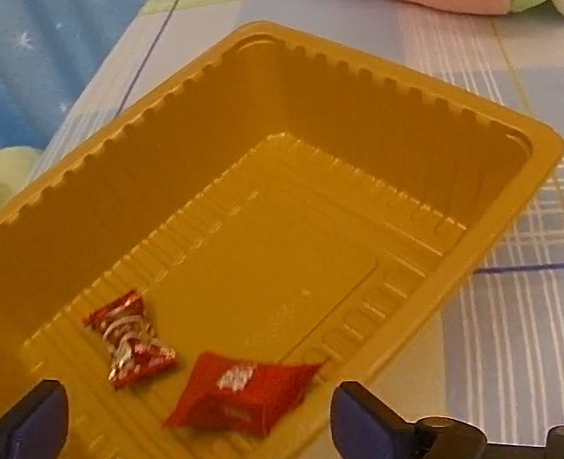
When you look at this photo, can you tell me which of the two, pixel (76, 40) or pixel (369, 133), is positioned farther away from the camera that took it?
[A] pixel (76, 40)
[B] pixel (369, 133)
[A] pixel (76, 40)

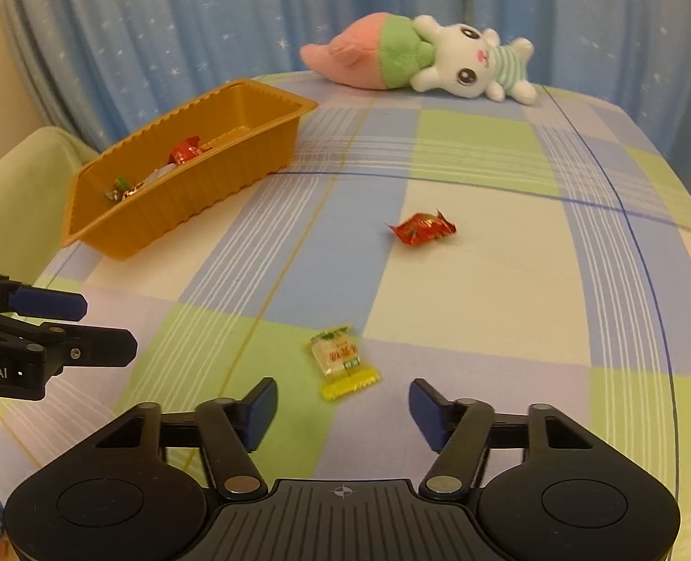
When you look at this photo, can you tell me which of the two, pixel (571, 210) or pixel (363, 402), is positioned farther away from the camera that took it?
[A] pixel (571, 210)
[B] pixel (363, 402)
[A] pixel (571, 210)

